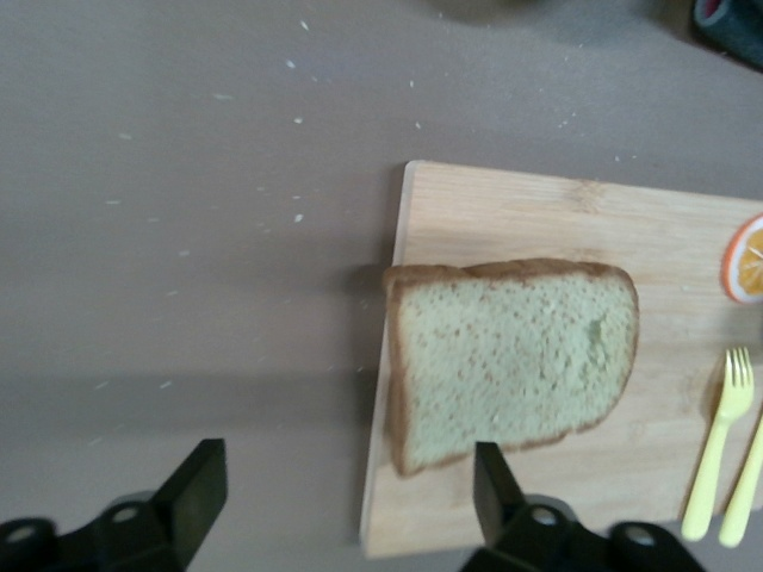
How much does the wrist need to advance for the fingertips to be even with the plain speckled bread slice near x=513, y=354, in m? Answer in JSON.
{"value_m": 0.078}
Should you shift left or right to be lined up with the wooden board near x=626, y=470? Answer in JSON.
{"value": "right"}
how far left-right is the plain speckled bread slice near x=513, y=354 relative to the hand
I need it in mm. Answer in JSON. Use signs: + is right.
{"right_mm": 79}
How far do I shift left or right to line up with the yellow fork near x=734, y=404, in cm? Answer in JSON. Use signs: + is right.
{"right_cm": 24.6}
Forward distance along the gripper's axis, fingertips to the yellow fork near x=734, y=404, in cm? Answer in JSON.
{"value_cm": 13.6}
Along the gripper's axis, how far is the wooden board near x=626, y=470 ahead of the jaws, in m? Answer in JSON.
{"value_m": 0.139}
